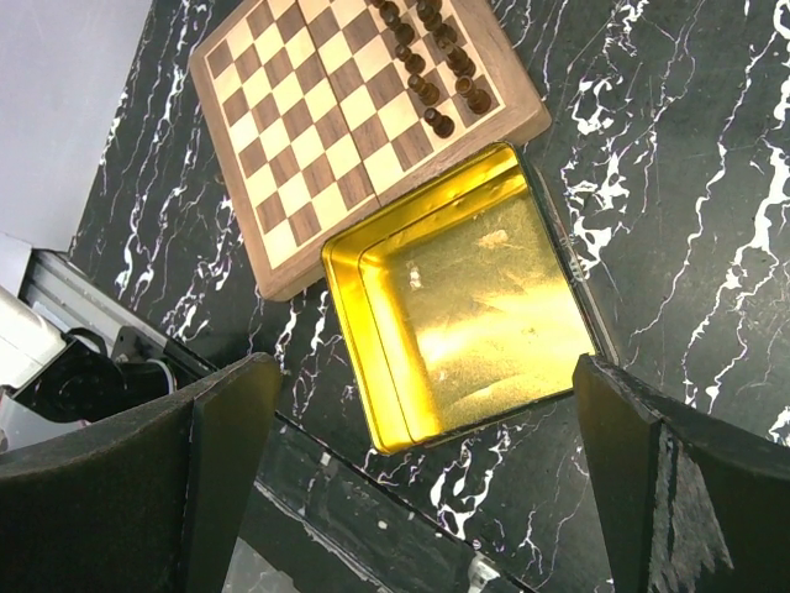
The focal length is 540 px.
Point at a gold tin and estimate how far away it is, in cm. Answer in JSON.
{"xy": [462, 321], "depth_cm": 41.0}
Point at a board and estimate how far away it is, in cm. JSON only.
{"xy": [327, 145], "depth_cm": 45.5}
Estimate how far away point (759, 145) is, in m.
0.33
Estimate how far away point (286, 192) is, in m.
0.47
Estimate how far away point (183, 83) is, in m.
0.59
